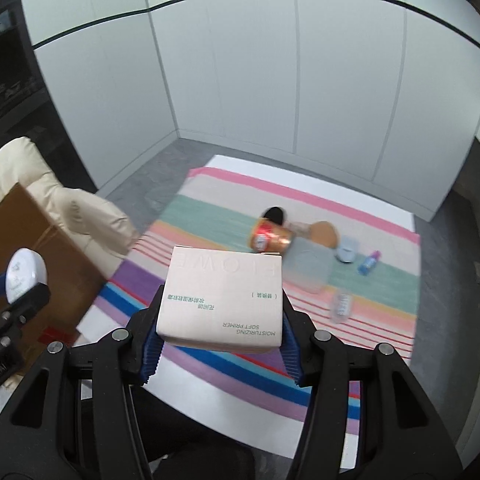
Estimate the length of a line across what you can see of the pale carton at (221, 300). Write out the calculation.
Real size ≈ 5.0 cm
Endpoints: (162, 295), (282, 306)
Apparent size = √((282 − 162)² + (306 − 295)²) = 121 px
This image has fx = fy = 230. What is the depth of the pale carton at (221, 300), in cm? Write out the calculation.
Depth = focal length × real size / apparent size = 230 × 5.0 / 121 = 9.5 cm
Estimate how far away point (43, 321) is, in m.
0.283
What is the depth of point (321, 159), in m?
1.101
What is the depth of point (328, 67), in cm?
71.3
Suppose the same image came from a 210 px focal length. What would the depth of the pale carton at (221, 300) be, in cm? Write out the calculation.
Depth = focal length × real size / apparent size = 210 × 5.0 / 121 = 8.7 cm
